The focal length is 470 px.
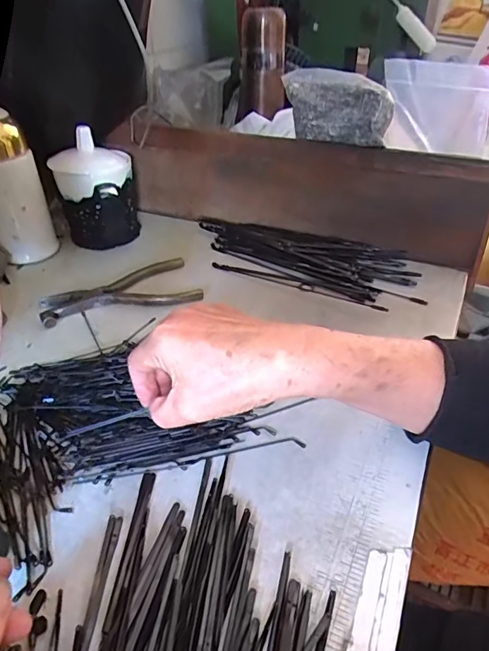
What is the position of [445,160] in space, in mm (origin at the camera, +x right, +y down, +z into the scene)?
(209, -171, 494)

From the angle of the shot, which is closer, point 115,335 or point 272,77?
point 115,335

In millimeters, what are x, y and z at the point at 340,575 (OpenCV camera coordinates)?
(53, 139, 259)

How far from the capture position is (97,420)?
1.141 feet

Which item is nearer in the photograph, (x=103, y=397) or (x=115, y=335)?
(x=103, y=397)

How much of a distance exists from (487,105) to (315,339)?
0.346 metres

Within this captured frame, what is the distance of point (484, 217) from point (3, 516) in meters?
0.512

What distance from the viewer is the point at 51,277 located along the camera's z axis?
0.527m

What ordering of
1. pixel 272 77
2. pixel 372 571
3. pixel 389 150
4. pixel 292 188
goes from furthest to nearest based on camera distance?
pixel 272 77, pixel 292 188, pixel 389 150, pixel 372 571

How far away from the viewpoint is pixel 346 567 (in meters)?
0.263

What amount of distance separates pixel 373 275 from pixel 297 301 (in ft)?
0.306

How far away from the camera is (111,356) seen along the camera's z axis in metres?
0.410

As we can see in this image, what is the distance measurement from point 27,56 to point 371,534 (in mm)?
544

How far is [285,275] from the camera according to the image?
1.686 feet

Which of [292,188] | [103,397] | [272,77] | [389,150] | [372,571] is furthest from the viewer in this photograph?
[272,77]

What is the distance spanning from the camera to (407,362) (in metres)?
0.287

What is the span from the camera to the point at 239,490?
0.995 feet

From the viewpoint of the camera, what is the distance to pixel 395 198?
52.9cm

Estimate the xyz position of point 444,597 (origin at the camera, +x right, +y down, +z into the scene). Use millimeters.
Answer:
(302, 412, 706)

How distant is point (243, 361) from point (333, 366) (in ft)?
0.173

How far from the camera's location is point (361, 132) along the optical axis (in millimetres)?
509

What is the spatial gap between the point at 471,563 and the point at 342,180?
1.740 ft
